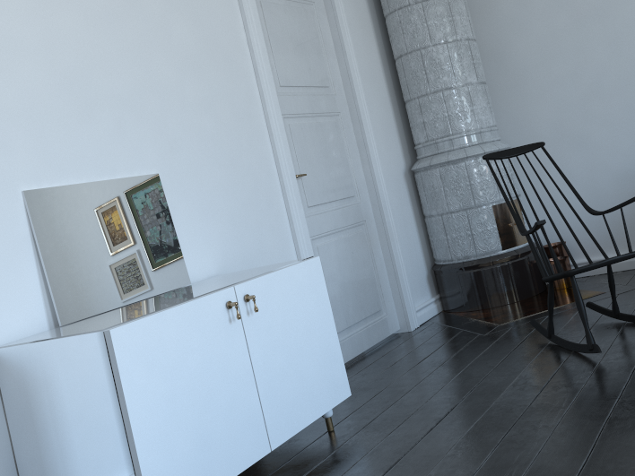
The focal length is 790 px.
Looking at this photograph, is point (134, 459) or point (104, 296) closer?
point (134, 459)

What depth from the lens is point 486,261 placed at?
5.25m

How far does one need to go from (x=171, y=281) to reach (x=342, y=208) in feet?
5.57

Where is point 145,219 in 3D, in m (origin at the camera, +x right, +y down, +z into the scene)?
(-0.72, -0.08, 3.37)

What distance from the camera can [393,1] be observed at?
17.6 feet

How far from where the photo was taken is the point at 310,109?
4.76 metres

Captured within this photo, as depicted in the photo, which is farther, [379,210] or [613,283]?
[379,210]

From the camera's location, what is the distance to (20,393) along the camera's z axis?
268 centimetres

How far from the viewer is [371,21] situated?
18.2ft

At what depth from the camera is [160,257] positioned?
11.1 feet

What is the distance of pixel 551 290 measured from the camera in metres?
3.88

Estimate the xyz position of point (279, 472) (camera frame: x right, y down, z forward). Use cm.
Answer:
(-14, 88, 309)

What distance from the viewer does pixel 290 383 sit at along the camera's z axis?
10.2ft

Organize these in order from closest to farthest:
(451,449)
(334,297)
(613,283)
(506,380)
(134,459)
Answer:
1. (134,459)
2. (451,449)
3. (506,380)
4. (613,283)
5. (334,297)

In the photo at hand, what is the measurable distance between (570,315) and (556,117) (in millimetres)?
1692

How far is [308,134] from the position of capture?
4.69 m

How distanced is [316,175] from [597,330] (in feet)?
5.91

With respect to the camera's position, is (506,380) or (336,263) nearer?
(506,380)

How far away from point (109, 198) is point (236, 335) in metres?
0.82

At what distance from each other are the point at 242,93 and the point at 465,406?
1941 millimetres

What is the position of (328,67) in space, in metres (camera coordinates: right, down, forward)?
(0.07, -1.10, 5.03)

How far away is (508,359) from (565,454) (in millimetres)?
1342

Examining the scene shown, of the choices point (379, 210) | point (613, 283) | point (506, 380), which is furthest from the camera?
point (379, 210)
